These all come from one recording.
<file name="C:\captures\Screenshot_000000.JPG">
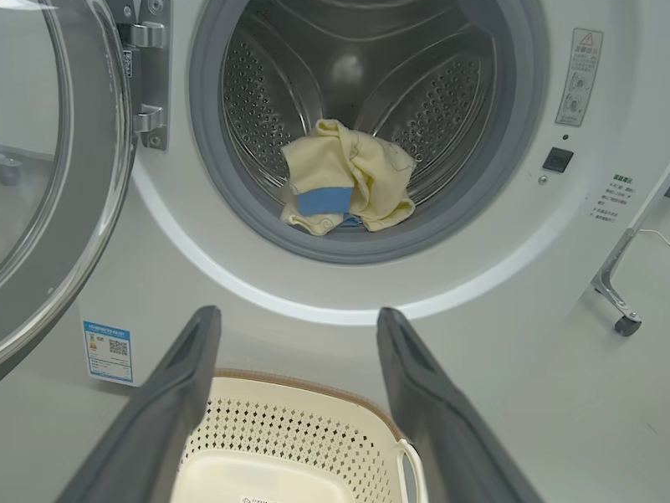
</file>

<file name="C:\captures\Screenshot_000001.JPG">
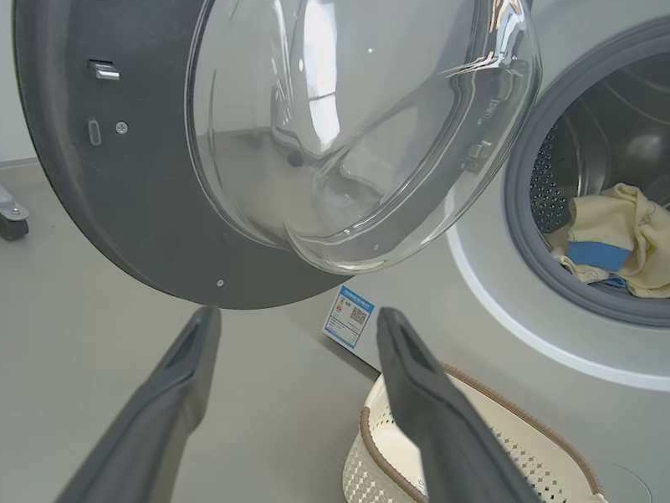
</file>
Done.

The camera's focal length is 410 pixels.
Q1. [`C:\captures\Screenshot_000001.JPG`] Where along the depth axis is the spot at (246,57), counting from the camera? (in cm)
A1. The depth is 25.8cm.

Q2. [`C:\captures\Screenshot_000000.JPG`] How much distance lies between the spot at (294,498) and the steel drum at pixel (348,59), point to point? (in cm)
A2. Roughly 70.0cm.

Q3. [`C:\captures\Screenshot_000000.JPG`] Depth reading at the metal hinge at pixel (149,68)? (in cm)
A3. Roughly 38.7cm from the viewpoint.

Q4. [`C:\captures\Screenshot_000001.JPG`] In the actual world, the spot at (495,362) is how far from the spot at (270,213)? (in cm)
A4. Close to 44.3cm.

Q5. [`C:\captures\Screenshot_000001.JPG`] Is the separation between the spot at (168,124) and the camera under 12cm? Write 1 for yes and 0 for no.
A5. 0

